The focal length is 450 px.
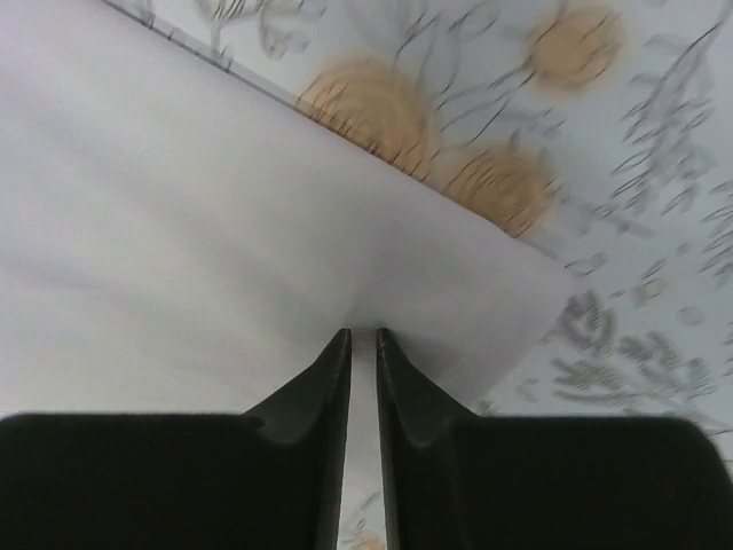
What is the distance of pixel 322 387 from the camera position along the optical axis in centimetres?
9.4

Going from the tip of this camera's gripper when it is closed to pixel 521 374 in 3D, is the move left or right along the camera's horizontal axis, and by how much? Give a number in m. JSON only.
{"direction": "right", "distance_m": 0.055}

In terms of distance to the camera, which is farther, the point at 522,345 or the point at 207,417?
the point at 522,345

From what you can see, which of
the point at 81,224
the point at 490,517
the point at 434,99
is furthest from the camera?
the point at 81,224

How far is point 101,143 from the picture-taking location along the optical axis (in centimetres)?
12.9

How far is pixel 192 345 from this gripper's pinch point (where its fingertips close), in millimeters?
62

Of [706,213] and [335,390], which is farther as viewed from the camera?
[706,213]

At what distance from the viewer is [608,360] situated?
0.148 m

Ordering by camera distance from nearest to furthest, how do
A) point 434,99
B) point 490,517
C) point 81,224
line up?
point 490,517
point 434,99
point 81,224

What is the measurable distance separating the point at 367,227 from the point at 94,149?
8.3cm

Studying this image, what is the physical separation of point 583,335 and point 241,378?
120 mm

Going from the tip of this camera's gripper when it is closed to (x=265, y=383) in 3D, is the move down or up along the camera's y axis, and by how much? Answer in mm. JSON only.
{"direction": "down", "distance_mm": 19}

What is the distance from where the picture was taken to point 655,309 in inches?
5.41

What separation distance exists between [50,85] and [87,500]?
0.134 m

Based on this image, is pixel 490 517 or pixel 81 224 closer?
pixel 490 517

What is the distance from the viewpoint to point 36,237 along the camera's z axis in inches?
5.72

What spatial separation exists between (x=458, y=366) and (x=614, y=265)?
5.8 centimetres

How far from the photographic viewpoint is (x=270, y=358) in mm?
160

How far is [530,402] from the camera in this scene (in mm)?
160

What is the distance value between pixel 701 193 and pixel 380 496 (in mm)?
161

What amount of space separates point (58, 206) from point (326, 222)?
0.280 ft

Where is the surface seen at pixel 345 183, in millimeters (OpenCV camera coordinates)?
(-6, -27, 128)

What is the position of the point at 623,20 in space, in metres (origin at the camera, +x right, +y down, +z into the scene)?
(0.060, -0.060, 0.103)

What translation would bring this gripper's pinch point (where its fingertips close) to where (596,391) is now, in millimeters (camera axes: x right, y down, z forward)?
(81, 19, 5)

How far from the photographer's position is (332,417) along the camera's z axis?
0.288 feet

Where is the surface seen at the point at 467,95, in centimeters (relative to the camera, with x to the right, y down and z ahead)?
(2.6, -4.7, 11.5)

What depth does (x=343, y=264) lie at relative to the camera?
0.140 m
